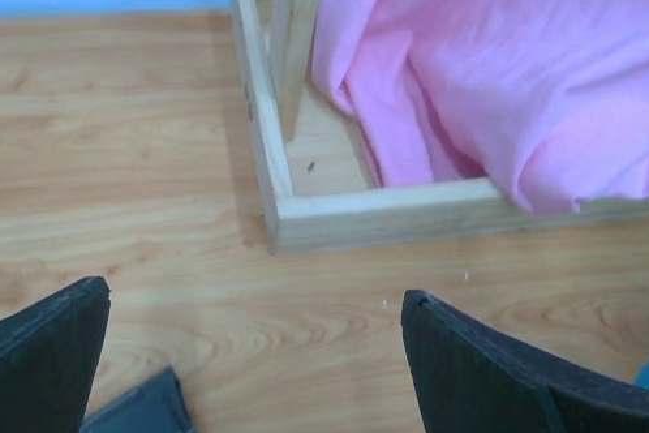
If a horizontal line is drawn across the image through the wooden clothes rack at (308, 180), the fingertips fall below it.
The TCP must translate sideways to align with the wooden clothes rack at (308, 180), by 1.5 inches to the right.
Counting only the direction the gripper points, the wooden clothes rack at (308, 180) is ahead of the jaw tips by 7.8 inches.
